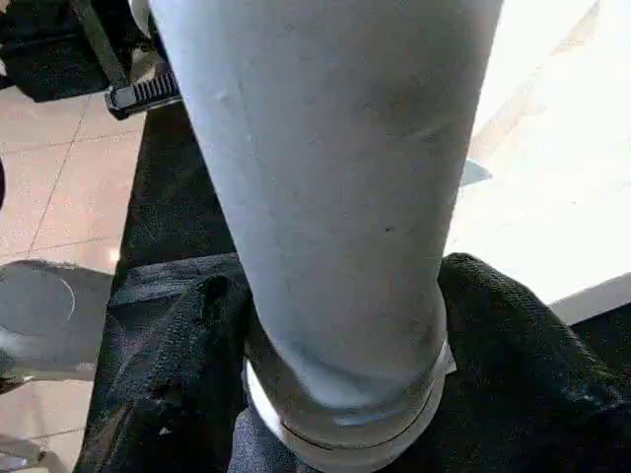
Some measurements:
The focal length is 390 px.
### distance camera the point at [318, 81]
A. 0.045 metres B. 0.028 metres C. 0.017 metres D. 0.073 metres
A.

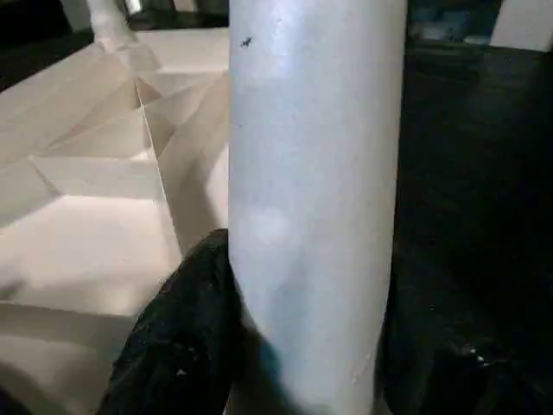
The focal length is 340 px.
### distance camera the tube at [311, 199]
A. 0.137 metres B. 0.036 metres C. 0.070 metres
C.

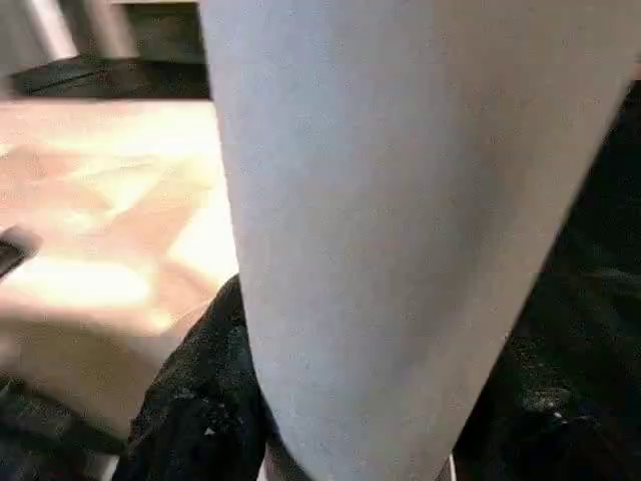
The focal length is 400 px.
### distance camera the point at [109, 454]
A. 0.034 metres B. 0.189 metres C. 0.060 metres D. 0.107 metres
B.

